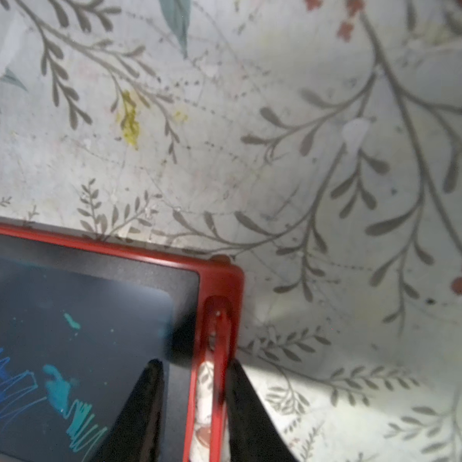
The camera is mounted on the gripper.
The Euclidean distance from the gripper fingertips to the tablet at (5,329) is 3.5 inches.
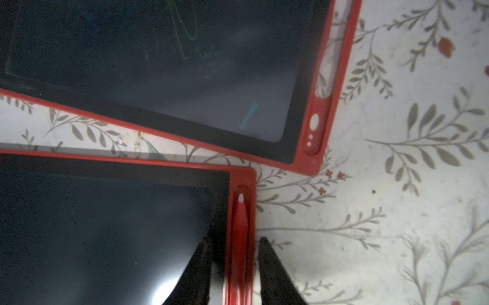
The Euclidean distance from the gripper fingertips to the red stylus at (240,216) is 0.7 inches.
